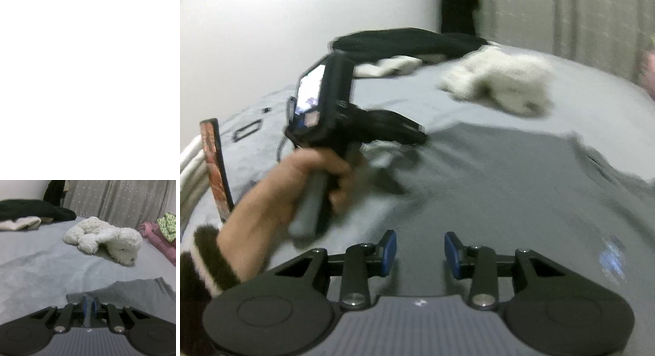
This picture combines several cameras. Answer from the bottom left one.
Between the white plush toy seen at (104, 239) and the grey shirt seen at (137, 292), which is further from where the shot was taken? That would be the white plush toy.
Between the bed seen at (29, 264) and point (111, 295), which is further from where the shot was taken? That would be the bed seen at (29, 264).
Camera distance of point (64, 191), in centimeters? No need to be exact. Somewhere near 170 centimeters.
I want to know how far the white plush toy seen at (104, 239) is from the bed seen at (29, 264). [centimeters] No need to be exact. Around 21 centimeters.
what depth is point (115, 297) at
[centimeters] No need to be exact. Depth: 16 centimeters.
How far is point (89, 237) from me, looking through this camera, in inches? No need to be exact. Around 12 inches.
